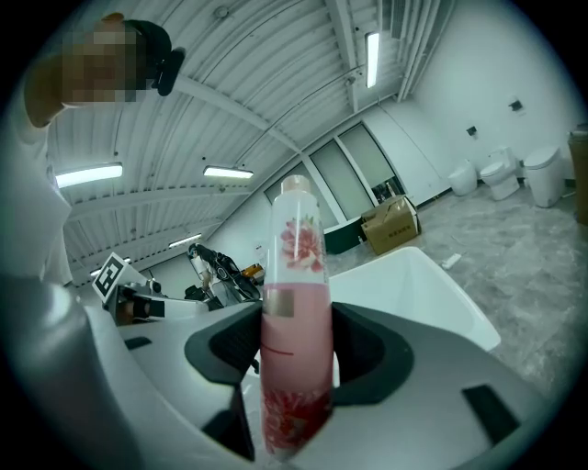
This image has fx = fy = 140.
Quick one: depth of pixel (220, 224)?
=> ~522 centimetres
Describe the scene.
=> A gripper holds a pink and white floral bottle in a large room with a corrugated ceiling and strip lights. Several white toilets stand along the far wall, and a cardboard box sits near the windows. A robot arm and a person's raised arm are visible on the left.
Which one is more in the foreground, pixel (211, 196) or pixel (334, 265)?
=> pixel (334, 265)
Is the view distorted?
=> Yes, strong fisheye distortion.
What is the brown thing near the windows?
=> It is a cardboard box.
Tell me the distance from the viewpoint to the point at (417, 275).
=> ~62 centimetres
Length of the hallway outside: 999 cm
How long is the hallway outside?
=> The hallway outside is 999 cm long.
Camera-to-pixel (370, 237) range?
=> ~205 centimetres
